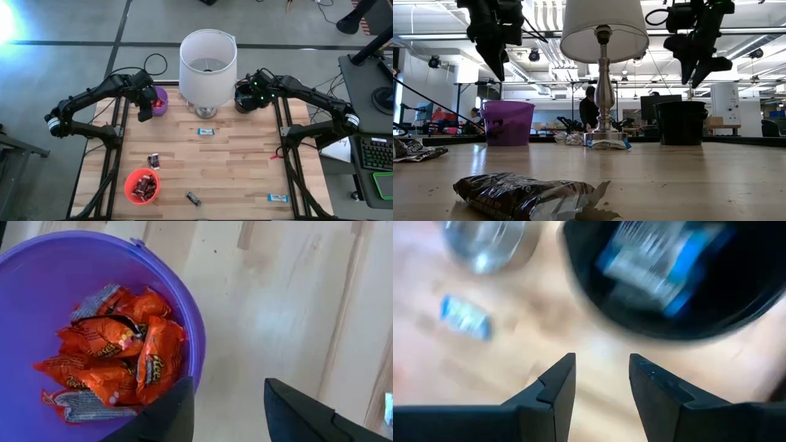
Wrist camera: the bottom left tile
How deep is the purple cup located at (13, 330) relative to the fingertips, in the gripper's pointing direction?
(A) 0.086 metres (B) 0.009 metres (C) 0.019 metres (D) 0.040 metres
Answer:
A
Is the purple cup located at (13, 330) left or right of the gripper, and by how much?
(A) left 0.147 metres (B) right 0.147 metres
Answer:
A
